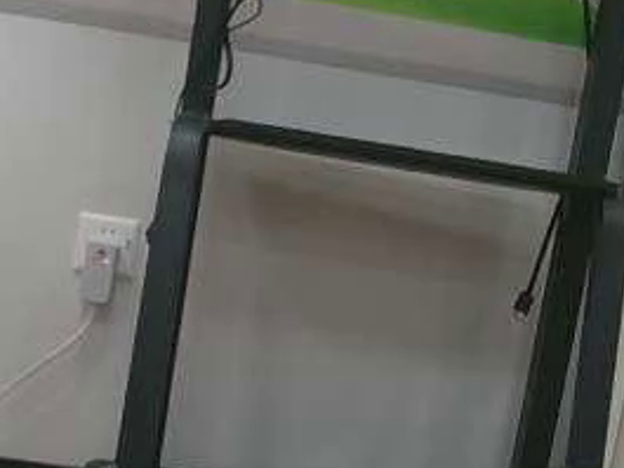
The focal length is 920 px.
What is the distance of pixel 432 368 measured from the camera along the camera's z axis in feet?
4.500

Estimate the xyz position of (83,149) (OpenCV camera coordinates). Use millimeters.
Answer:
(-320, -118, 1289)

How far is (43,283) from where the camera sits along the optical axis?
1.303m

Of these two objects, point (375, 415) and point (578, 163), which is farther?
point (375, 415)

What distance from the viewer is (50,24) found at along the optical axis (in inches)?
49.94

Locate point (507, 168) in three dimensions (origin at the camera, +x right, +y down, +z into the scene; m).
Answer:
(0.216, -0.072, 1.031)

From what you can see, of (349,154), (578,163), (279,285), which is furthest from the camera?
(279,285)

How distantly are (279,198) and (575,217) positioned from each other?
40.8cm

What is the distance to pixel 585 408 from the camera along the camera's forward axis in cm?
107.4

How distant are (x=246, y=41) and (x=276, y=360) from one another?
0.461 metres

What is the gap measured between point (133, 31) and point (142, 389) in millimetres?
523

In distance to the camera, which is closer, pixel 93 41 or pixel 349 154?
pixel 349 154

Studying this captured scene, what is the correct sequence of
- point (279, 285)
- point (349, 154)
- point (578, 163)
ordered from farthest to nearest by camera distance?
point (279, 285)
point (578, 163)
point (349, 154)

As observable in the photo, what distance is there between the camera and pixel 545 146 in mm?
1352

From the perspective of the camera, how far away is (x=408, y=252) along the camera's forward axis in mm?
1350

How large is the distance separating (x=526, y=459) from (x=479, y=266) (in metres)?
0.287

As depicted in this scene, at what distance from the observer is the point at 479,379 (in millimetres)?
1380

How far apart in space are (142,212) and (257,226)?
0.541ft

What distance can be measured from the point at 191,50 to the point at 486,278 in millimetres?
542

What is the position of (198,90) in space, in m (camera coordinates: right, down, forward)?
(-0.143, -0.180, 1.168)

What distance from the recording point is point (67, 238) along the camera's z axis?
4.266 ft

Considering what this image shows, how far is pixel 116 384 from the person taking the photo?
132.5 centimetres
